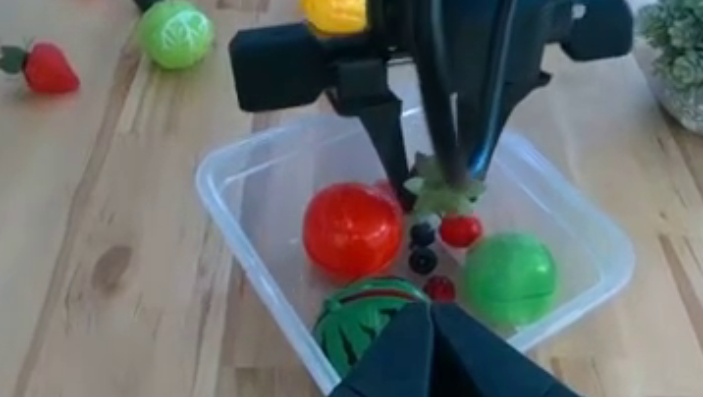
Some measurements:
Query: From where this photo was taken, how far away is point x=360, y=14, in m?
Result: 0.51 metres
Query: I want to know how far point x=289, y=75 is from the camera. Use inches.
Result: 12 inches
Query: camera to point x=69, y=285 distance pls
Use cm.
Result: 35 centimetres
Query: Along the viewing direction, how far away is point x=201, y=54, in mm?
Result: 466 millimetres
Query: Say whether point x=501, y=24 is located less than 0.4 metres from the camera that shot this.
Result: yes
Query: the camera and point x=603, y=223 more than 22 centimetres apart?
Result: yes
